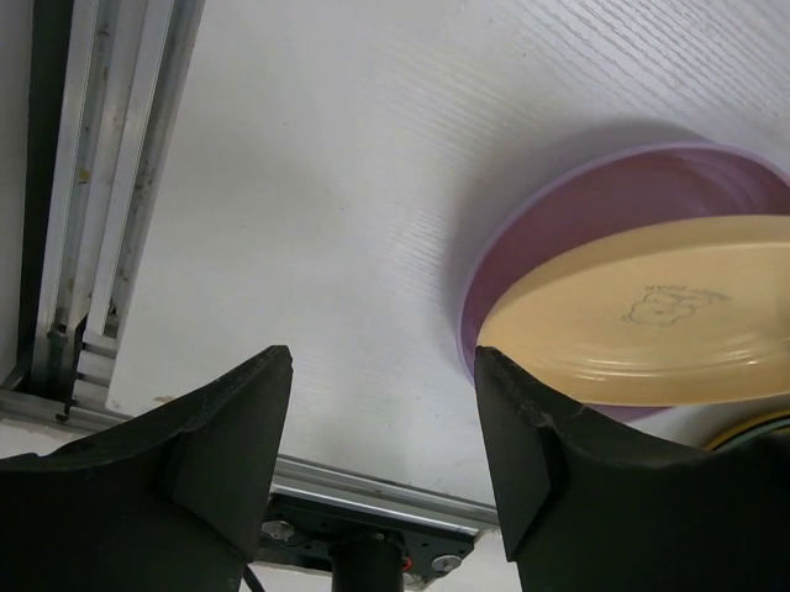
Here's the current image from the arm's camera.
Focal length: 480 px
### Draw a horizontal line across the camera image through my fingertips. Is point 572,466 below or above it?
Below.

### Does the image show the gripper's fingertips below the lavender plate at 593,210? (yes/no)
Yes.

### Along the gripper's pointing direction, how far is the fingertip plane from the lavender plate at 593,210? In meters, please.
Approx. 0.113 m.

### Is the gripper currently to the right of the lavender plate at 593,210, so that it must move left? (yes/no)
No.

